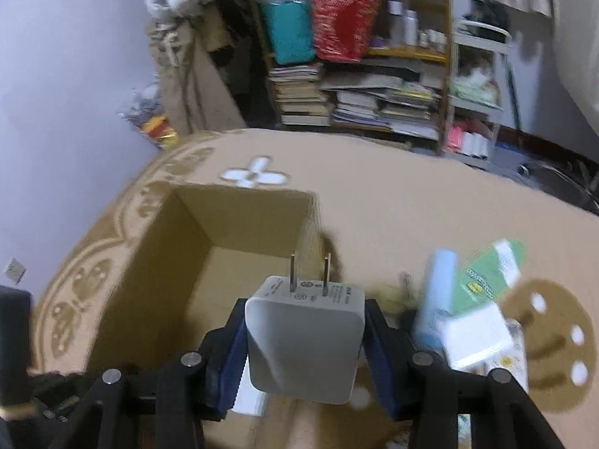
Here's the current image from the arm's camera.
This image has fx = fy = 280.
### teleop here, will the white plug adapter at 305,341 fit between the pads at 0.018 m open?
No.

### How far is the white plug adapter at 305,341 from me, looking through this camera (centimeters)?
Around 9.3 cm.

